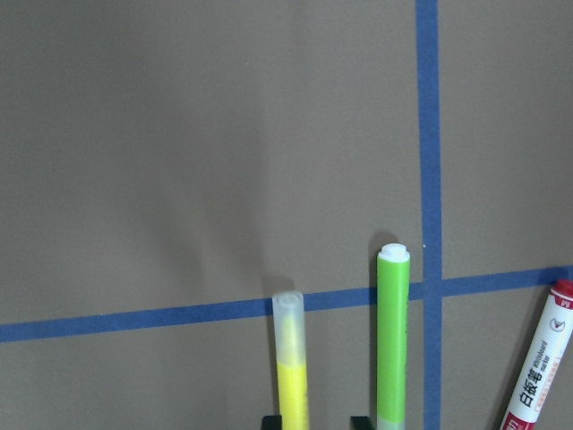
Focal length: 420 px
Q: Check which of the spot at pixel [232, 352] and the spot at pixel [242, 123] is farther from the camera.
A: The spot at pixel [232, 352], I'd say.
Q: If I'm looking through this camera, how far away is the spot at pixel [363, 231]?
A: Around 21.1cm.
Q: Give the depth of the spot at pixel [498, 185] relative to the camera.
A: Maybe 20.8cm.
Q: How much distance separates the camera from the spot at pixel [57, 292]?
A: Somewhere near 21.1cm.
Q: How far do you reckon the spot at pixel [232, 352] is from the spot at pixel [318, 273]?
A: Close to 6.4cm.
Q: How far is the spot at pixel [363, 231] to the spot at pixel [57, 292]?
A: Straight line: 15.9cm.
